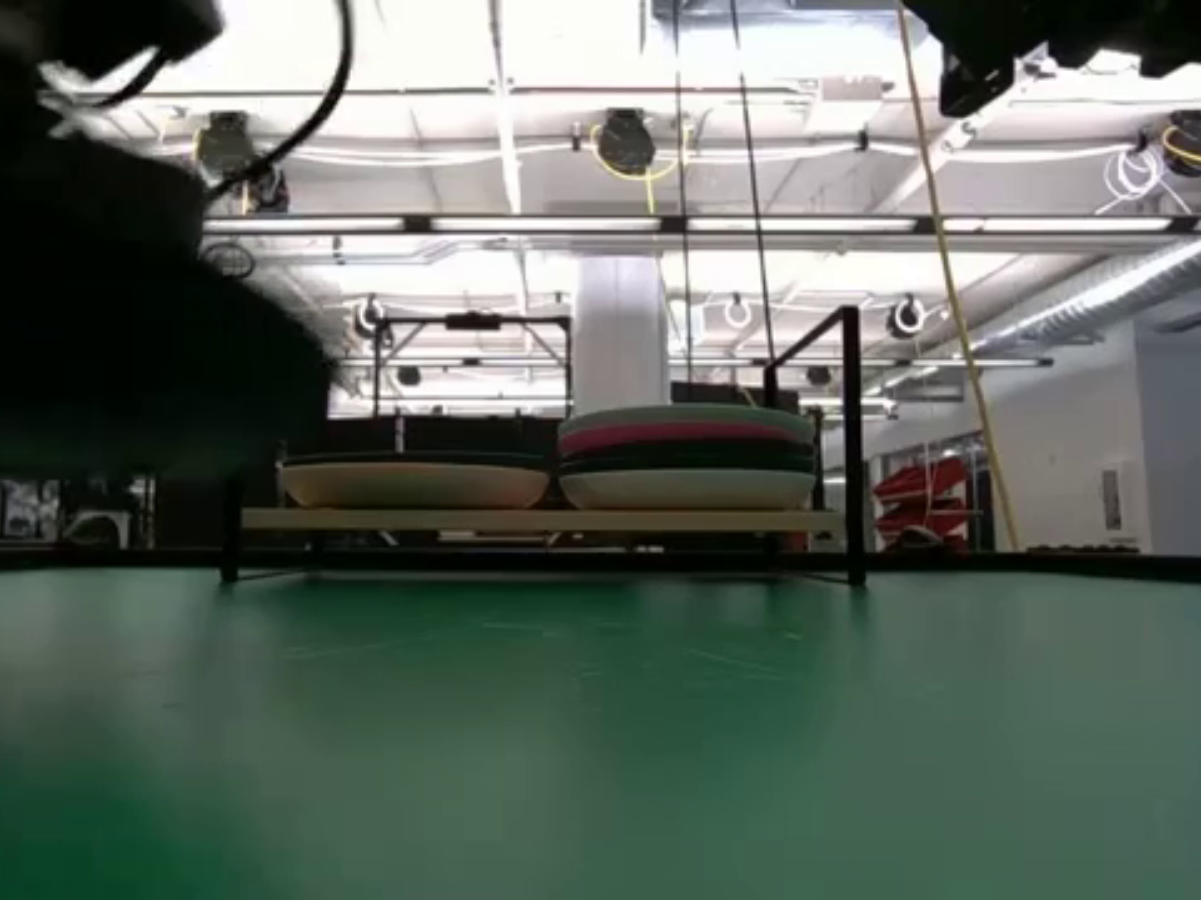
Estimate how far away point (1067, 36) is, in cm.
37.4
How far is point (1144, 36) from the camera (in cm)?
35.3
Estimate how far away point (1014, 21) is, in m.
0.379
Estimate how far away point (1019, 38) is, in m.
0.393
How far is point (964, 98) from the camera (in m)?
0.418
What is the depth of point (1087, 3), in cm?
35.0
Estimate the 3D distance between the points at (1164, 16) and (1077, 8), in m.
0.033
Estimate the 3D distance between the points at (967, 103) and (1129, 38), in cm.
7.6
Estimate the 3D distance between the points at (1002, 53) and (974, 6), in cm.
2.5
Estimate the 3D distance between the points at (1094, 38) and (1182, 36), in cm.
3.4
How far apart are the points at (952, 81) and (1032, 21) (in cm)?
5.5
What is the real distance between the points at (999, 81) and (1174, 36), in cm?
7.6
